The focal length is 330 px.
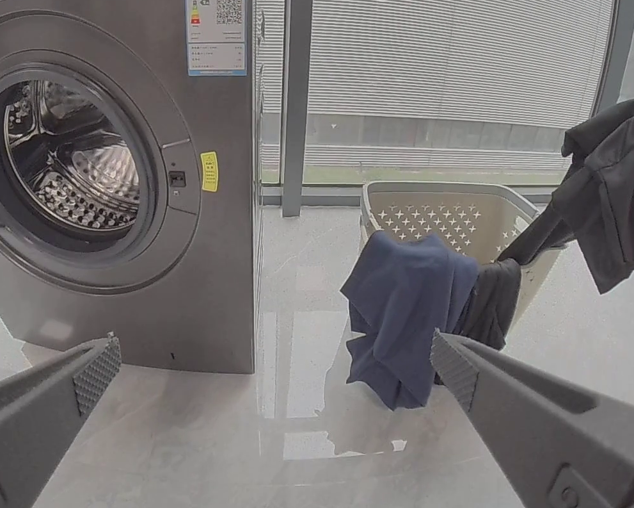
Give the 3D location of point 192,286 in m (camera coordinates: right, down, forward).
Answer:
(-0.194, 0.057, 0.508)

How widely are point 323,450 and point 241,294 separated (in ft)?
1.10

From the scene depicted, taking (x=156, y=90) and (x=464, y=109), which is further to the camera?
(x=464, y=109)

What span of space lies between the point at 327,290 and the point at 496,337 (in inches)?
18.19

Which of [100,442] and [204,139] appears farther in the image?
[100,442]

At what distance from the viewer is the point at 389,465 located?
0.58 meters

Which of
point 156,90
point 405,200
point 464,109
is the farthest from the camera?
point 464,109

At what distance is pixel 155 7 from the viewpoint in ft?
0.83

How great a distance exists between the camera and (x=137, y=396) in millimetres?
611

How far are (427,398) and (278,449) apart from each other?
0.904 feet

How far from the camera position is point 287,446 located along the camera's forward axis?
0.59 m

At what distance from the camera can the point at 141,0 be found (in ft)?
0.81

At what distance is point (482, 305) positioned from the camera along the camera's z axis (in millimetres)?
547

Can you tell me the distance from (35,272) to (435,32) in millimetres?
1338

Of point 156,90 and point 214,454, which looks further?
point 214,454

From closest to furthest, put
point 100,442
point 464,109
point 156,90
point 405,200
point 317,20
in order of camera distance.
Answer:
point 156,90 → point 100,442 → point 405,200 → point 317,20 → point 464,109

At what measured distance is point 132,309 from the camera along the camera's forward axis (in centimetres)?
53.5

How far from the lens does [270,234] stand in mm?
1099

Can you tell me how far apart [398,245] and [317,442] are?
39.6 cm

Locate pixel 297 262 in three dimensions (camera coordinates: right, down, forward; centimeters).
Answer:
(-5.9, 2.7, 100.1)

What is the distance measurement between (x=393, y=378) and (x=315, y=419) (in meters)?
0.18

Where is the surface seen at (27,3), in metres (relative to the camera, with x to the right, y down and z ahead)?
(-0.330, -0.270, 0.216)

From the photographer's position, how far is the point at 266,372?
709 mm
